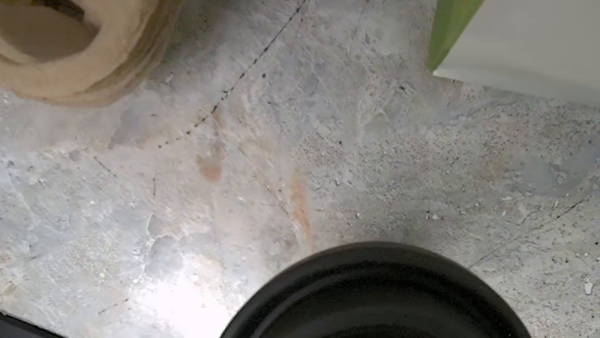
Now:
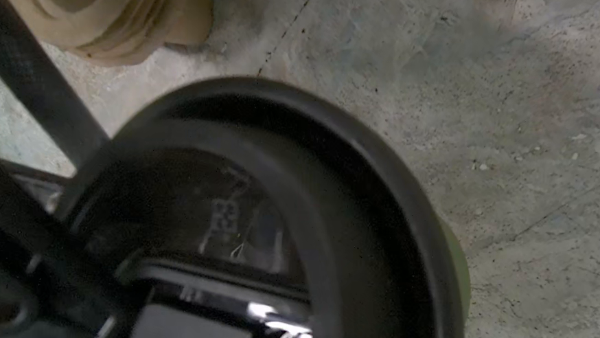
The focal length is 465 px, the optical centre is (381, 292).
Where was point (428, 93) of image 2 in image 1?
[388, 151]
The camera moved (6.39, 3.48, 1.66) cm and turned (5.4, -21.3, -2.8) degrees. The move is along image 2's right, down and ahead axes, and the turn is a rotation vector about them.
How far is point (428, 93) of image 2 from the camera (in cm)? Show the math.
Same point in image 1: (388, 151)
Lens distortion: small, but non-square pixels can throw off triangulation
Estimated depth ~ 18.1 cm
